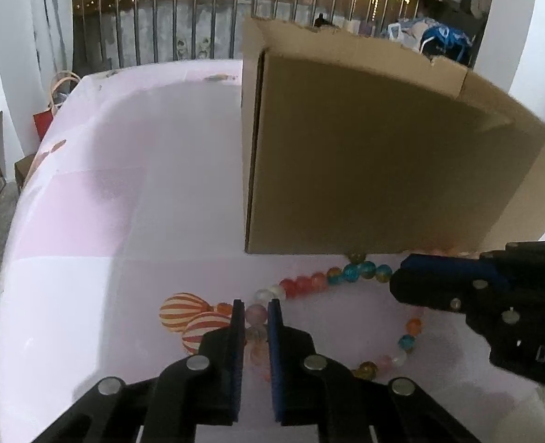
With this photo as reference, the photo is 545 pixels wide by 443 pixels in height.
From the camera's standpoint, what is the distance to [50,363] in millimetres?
98

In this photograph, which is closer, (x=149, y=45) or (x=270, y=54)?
(x=270, y=54)

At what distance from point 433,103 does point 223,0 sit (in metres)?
2.203

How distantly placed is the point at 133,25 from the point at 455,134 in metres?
2.320

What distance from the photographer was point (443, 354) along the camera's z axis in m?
0.132

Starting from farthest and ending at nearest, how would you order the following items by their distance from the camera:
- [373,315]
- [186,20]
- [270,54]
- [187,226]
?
[186,20]
[187,226]
[373,315]
[270,54]

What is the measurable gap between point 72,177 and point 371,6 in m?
2.445

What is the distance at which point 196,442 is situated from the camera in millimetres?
91

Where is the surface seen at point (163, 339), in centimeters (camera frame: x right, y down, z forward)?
(-5.2, 5.6, 12.2)

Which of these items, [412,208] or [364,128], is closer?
[364,128]

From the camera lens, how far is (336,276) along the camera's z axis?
16.0 centimetres

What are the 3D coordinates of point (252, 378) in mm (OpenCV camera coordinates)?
(-9, 71, 116)

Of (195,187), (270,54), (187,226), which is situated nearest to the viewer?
(270,54)

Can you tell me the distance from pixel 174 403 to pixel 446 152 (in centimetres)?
15.3

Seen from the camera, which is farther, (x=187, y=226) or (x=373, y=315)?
(x=187, y=226)

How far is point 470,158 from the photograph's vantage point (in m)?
0.126

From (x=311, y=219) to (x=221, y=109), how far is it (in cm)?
21.5

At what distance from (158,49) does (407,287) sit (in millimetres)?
2307

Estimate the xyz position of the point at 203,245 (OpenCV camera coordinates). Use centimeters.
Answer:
(-4.1, 1.4, 16.6)

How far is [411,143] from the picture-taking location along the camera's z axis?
0.118 metres

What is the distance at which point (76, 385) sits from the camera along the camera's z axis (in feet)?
0.312

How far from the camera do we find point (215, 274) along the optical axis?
0.153 m

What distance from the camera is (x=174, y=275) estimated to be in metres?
0.149
